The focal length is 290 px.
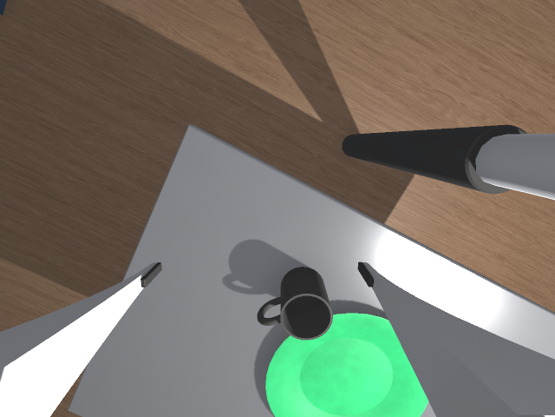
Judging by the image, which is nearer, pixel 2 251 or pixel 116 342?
pixel 116 342

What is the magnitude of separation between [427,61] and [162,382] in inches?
51.09

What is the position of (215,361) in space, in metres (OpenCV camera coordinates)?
(-0.103, 0.253, 0.486)

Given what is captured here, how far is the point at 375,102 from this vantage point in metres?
1.149

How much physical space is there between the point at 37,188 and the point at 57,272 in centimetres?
38.5

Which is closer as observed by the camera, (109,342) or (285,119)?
(109,342)

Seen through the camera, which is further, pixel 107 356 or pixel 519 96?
pixel 519 96

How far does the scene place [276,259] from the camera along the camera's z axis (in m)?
0.442

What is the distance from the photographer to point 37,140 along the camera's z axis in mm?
1204

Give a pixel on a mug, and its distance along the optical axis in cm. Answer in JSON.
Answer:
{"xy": [301, 310], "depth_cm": 44.3}

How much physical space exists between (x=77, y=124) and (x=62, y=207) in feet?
1.195

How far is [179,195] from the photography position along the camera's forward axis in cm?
42.2

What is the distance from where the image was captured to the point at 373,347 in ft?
1.541

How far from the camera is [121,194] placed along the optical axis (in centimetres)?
125.1

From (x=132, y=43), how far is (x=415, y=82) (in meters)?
1.094

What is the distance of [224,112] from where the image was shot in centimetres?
116.7

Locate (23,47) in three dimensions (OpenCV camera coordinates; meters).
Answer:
(-0.972, -0.616, 1.124)

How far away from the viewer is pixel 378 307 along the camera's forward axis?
0.458 meters

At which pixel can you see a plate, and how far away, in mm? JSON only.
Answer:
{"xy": [345, 373], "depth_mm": 482}
